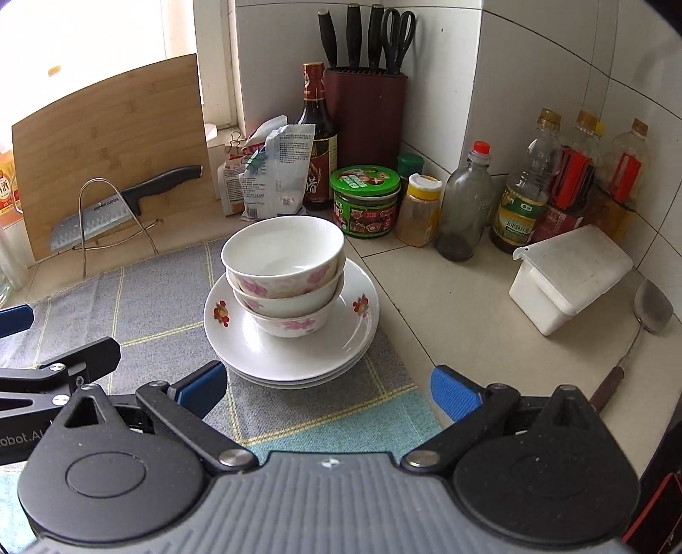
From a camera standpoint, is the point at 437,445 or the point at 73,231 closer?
the point at 437,445

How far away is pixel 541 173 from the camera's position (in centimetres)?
35.5

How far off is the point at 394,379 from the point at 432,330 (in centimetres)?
8.4

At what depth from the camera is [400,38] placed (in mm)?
346

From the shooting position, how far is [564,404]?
0.227ft

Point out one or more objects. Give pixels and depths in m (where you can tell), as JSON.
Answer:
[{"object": "spatula", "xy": [648, 310]}, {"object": "knife block", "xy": [368, 115], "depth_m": 0.434}, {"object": "white lidded box", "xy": [567, 277], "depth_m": 0.310}, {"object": "dark sauce bottle", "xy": [317, 141], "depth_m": 0.431}]

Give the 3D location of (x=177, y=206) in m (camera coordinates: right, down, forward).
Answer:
(-0.234, -0.132, 0.437)

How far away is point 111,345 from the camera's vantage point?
0.133 metres

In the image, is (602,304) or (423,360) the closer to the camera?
(423,360)

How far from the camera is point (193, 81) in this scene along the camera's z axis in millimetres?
368

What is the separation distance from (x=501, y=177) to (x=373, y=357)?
339 millimetres

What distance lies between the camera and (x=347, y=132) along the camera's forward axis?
0.448 metres

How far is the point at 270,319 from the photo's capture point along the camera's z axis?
27.4 centimetres

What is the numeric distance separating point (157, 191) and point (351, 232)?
29.9 cm

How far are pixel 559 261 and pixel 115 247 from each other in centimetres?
68.9

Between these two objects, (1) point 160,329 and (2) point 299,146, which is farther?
(2) point 299,146

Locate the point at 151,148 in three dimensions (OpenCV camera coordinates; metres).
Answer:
(-0.268, -0.214, 0.387)

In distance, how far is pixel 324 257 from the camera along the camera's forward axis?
11.86 inches
